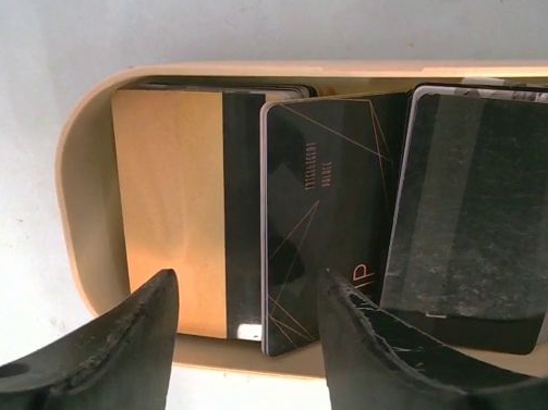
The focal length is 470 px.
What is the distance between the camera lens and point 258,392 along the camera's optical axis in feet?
0.71

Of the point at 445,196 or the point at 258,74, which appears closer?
the point at 258,74

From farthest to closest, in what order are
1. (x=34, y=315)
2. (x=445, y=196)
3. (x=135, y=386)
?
(x=34, y=315)
(x=445, y=196)
(x=135, y=386)

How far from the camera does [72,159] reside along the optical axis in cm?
14.5

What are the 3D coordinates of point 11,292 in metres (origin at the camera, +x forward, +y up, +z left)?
(0.219, -0.042, 0.128)

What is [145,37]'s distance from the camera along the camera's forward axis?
0.17 metres

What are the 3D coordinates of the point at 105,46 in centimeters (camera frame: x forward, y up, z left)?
(17.2, 5.9, 6.3)

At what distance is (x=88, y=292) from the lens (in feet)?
0.52

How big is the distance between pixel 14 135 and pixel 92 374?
0.16 m

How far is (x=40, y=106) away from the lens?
184 mm

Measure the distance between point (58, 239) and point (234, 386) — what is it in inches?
4.18

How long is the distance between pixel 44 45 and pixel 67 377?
15.2cm

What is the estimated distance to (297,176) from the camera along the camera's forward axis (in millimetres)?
140

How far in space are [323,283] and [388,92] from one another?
6.2cm

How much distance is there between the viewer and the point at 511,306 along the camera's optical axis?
6.34 inches

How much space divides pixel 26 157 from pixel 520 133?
18.4cm

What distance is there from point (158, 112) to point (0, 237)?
12.2 centimetres

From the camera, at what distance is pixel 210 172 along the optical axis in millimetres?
143

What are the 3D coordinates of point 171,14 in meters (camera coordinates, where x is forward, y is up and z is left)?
(0.165, 0.067, 0.036)

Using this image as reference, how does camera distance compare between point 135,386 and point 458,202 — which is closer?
point 135,386

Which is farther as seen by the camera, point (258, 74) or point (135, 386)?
point (258, 74)

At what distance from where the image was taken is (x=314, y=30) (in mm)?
161

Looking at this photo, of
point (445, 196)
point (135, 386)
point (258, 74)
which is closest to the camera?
point (135, 386)
